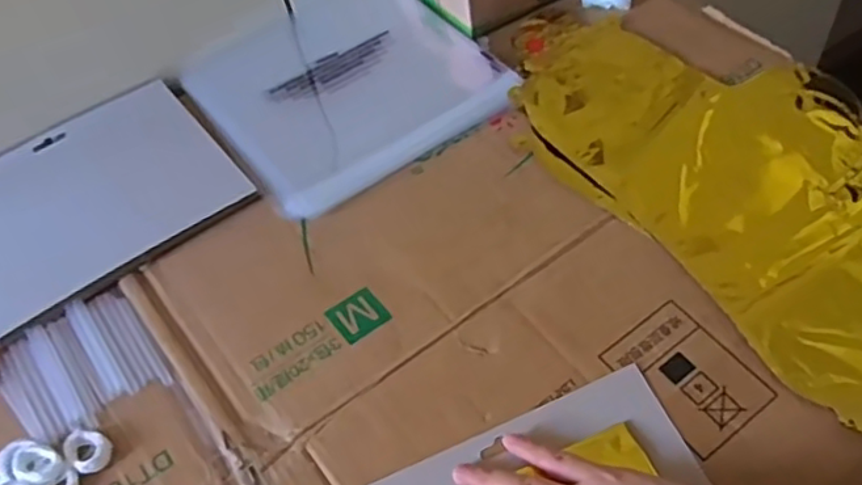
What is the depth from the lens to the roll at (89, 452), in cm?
43.5
